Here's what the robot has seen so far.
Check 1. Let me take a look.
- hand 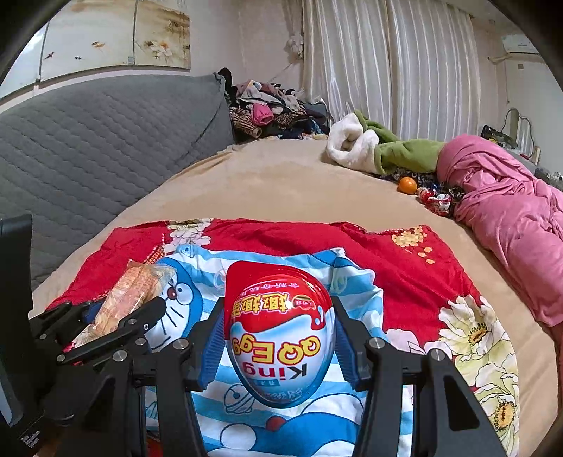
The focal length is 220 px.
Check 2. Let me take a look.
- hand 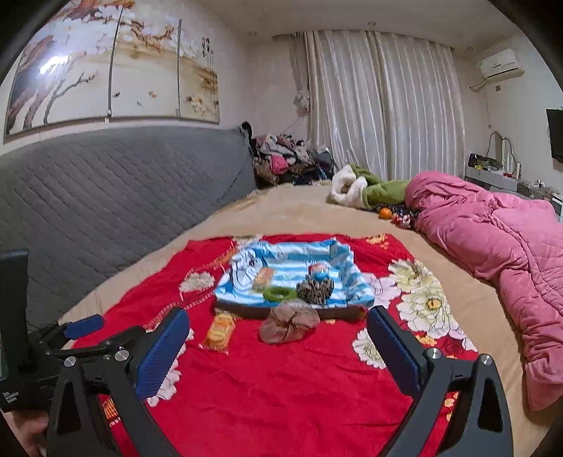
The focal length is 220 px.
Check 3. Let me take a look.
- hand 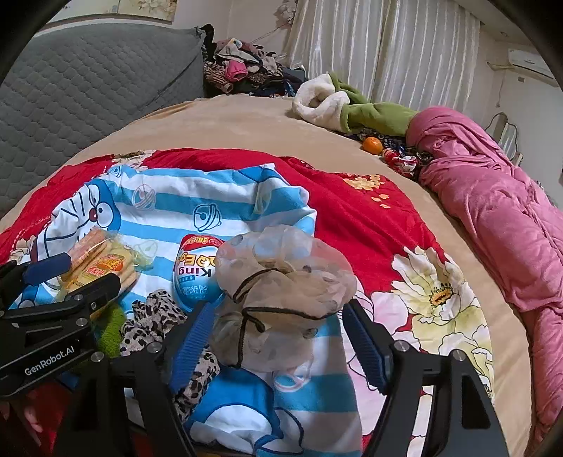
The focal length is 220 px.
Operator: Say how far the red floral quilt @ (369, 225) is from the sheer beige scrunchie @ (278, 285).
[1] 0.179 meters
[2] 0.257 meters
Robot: [1] 0.179 meters
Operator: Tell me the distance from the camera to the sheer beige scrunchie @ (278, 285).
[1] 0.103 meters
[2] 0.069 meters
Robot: [1] 0.103 meters
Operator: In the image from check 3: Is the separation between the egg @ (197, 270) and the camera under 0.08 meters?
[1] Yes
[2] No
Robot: [2] No
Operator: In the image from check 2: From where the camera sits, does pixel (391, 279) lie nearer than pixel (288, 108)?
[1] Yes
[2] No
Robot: [1] Yes
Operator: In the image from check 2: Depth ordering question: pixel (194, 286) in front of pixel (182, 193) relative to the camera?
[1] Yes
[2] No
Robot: [1] Yes
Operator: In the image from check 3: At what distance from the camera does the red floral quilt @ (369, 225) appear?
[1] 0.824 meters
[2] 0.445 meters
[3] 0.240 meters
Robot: [3] 0.240 meters
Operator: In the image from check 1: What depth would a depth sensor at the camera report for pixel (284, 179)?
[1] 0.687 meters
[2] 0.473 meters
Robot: [1] 0.687 meters
